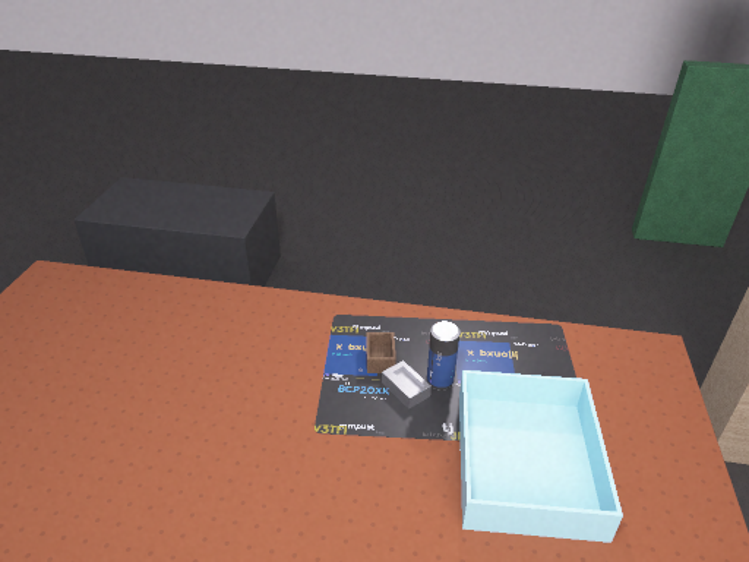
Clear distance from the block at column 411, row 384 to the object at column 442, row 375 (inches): 0.6
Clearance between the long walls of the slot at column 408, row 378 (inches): 1.0
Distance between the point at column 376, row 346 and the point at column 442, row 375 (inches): 6.9
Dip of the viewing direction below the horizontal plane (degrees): 37
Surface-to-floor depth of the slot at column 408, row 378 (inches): 0.4
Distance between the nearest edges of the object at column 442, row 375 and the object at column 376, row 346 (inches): 2.5
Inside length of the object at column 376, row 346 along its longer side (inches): 2.7
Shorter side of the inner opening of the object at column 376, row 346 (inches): 1.8
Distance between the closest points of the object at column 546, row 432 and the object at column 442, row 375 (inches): 0.9
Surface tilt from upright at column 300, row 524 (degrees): 90
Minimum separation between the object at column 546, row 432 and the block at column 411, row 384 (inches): 2.1
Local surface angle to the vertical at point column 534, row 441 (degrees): 90
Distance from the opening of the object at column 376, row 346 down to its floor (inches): 1.3
